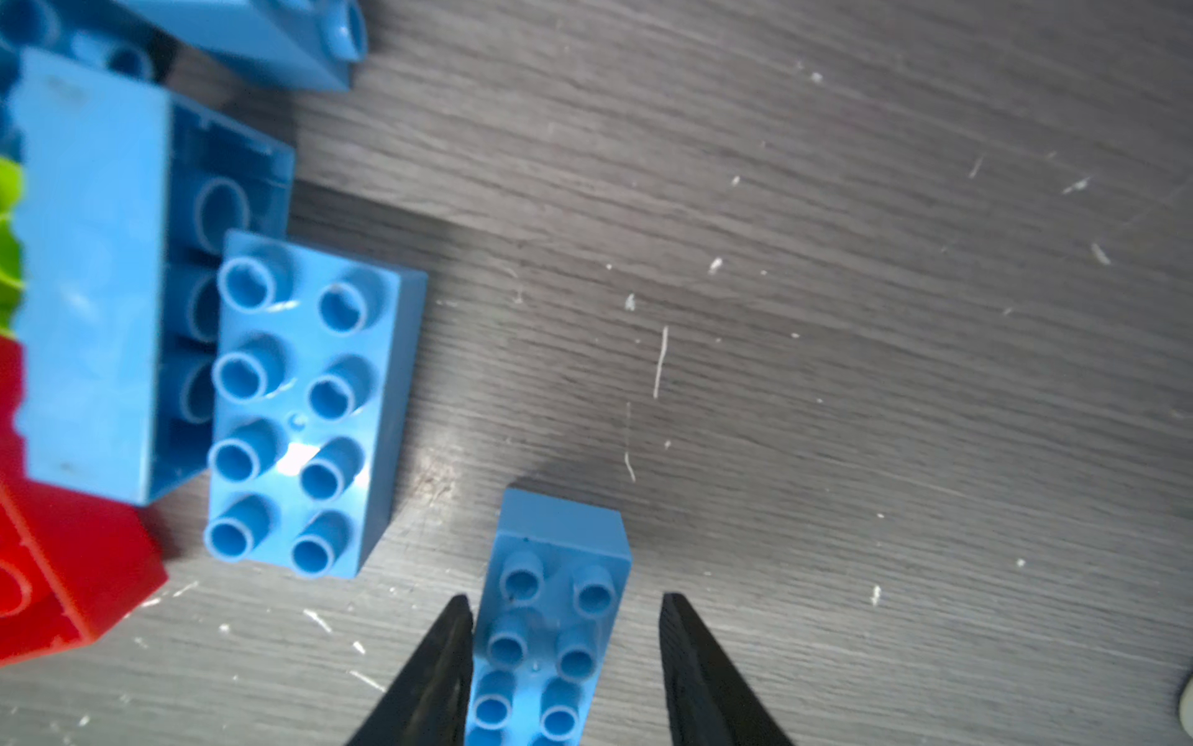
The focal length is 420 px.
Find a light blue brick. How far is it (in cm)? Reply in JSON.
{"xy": [320, 317], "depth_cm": 7.5}
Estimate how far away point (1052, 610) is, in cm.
12.5
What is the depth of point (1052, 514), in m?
0.118
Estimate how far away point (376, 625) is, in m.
0.117
